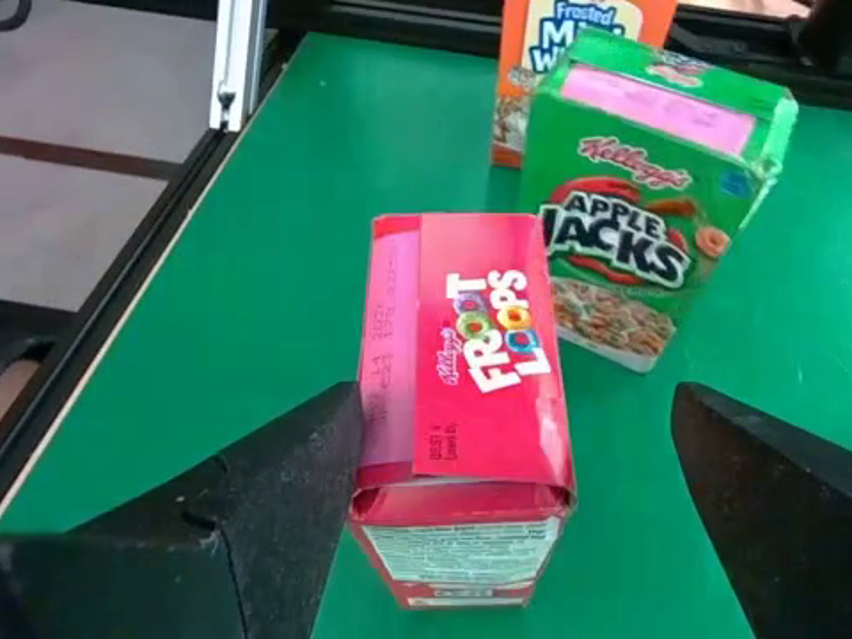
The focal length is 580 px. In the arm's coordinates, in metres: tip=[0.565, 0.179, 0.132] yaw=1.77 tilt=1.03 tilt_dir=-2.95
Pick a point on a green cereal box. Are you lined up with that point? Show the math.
Green cereal box: at (659, 132)
Going straight down, the gripper lands at: (532, 418)
Gap right in the picture ≈ 0.040 m
Gap up in the picture ≈ 0.088 m
Picture right, in the arm's axes = (cos(yaw), sin(yaw)) = (cos(1.77), sin(1.77)) = (-0.198, 0.980)
Picture up, in the arm's axes = (-sin(yaw), cos(yaw)) = (-0.980, -0.198)
Move = gap right * picture right + gap up * picture up = 0.040 * (-0.198, 0.980) + 0.088 * (-0.980, -0.198) = (-0.094, 0.022) m
New position = tip + move = (0.565, 0.179) + (-0.094, 0.022) = (0.471, 0.201) m
Length of the move = sqrt((-0.094)^2 + 0.022^2) = 0.097 m
Lined up (within 0.02 m)? 0.097 >= 0.02, so no
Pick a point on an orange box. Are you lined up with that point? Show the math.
Orange box: at (524, 52)
Going straight down, the gripper lands at: (532, 418)
Gap right in the picture ≈ 0.011 m
Gap up in the picture ≈ 0.207 m
Picture right, in the arm's axes = (cos(yaw), sin(yaw)) = (cos(1.77), sin(1.77)) = (-0.198, 0.980)
Picture up, in the arm's axes = (-sin(yaw), cos(yaw)) = (-0.980, -0.198)
Move = gap right * picture right + gap up * picture up = 0.011 * (-0.198, 0.980) + 0.207 * (-0.980, -0.198) = (-0.205, -0.030) m
New position = tip + move = (0.565, 0.179) + (-0.205, -0.030) = (0.360, 0.149) m
Length of the move = sqrt((-0.205)^2 + (-0.030)^2) = 0.207 m
Lined up (within 0.02 m)? 0.207 >= 0.02, so no
